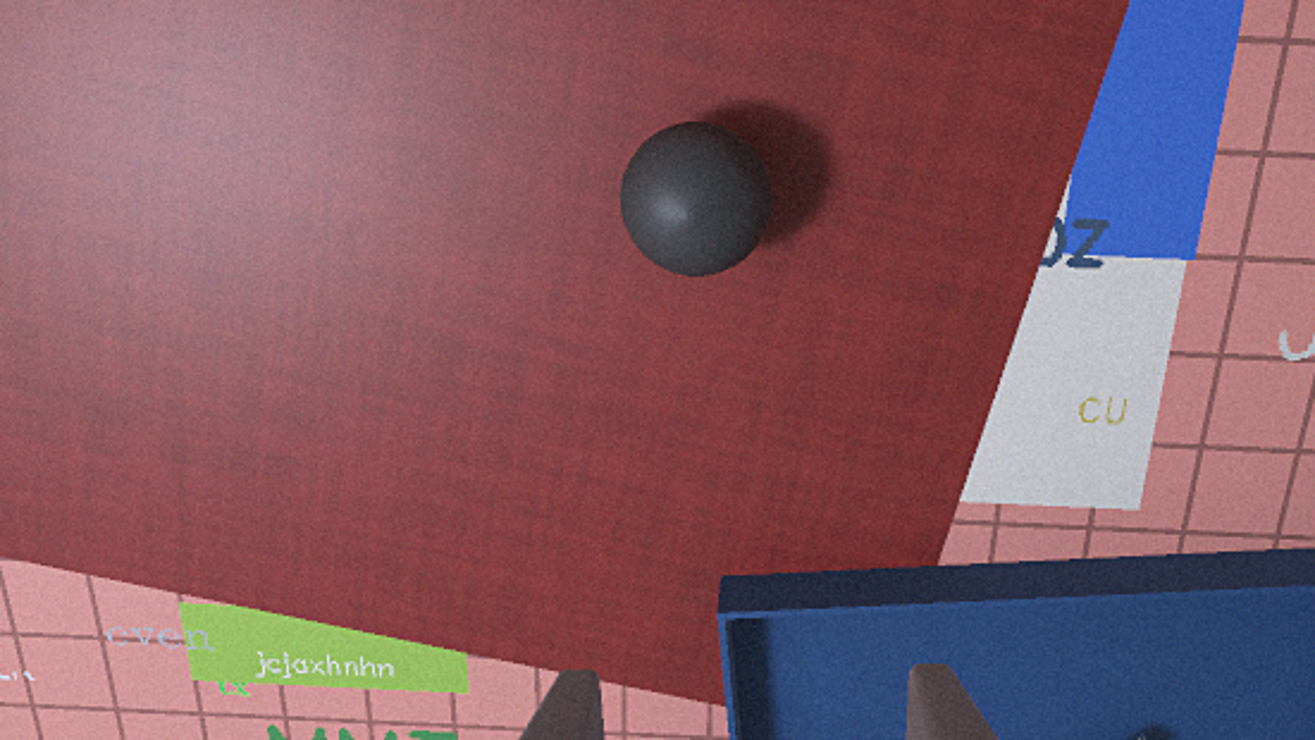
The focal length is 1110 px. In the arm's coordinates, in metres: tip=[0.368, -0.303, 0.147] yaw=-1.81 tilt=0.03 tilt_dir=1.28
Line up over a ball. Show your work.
Ball: at (695, 199)
Going straight down, the gripper lands at: (771, 206)
Offset right in the picture: about -0.019 m
Offset up in the picture: about 0.011 m
Picture right, in the arm's axes = (cos(yaw), sin(yaw)) = (cos(-1.81), sin(-1.81)) = (-0.237, -0.972)
Picture up, in the arm's axes = (-sin(yaw), cos(yaw)) = (0.972, -0.237)
Move = offset right * picture right + offset up * picture up = -0.019 * (-0.237, -0.972) + 0.011 * (0.972, -0.237) = (0.015, 0.016) m
Target = tip + move = (0.368, -0.303) + (0.015, 0.016) = (0.383, -0.287) m
Length of the move = sqrt(0.015^2 + 0.016^2) = 0.022 m
Lined up before moving (within 0.02 m)? 0.022 >= 0.02, so no
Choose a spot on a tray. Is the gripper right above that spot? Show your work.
Tray: at (1063, 700)
Going straight down, the gripper lands at: (771, 206)
Offset right in the picture: about 0.095 m
Offset up in the picture: about -0.164 m
Picture right, in the arm's axes = (cos(yaw), sin(yaw)) = (cos(-1.81), sin(-1.81)) = (-0.237, -0.972)
Picture up, in the arm's axes = (-sin(yaw), cos(yaw)) = (0.972, -0.237)
Move = offset right * picture right + offset up * picture up = 0.095 * (-0.237, -0.972) + (-0.164) * (0.972, -0.237) = (-0.182, -0.053) m
Target = tip + move = (0.368, -0.303) + (-0.182, -0.053) = (0.186, -0.356) m
Length of the move = sqrt((-0.182)^2 + (-0.053)^2) = 0.190 m
Lined up (within 0.02 m)? 0.190 >= 0.02, so no
